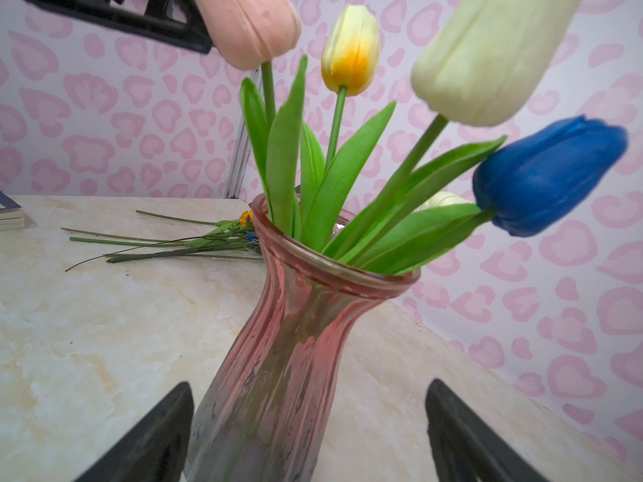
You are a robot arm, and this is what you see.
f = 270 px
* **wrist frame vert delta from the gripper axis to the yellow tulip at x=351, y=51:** Up 110 mm
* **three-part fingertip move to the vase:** Left 27 mm, down 72 mm, forward 37 mm
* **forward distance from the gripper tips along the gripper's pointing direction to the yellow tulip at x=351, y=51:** 122 mm
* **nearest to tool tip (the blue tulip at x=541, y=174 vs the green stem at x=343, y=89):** The blue tulip
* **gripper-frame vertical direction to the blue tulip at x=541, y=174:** Up
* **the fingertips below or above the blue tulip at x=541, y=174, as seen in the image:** Below
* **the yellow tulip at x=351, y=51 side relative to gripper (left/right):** Right
